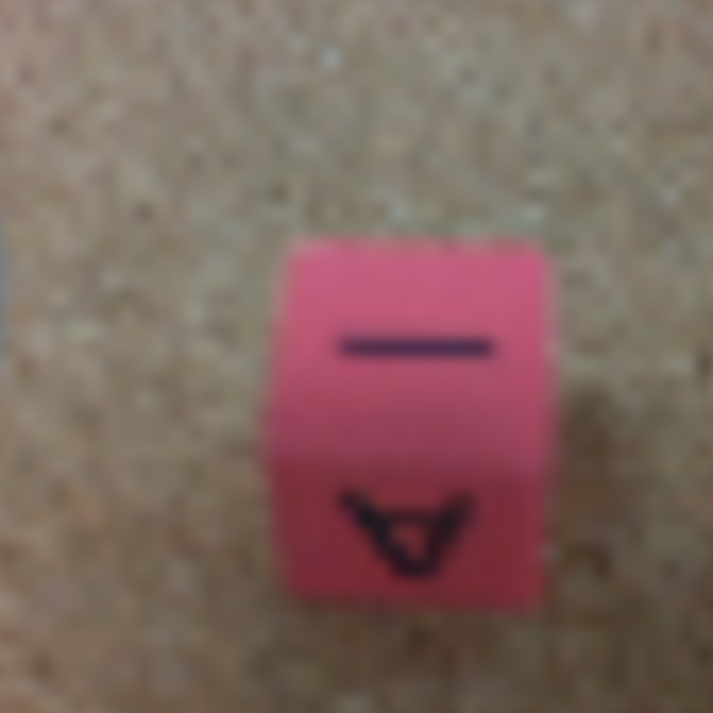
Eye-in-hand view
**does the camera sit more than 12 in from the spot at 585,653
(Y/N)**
N

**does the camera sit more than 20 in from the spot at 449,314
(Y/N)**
N

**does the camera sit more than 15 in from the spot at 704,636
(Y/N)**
N

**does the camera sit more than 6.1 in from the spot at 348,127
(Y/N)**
Y

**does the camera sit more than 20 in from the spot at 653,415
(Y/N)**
N

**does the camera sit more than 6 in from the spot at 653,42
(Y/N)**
Y

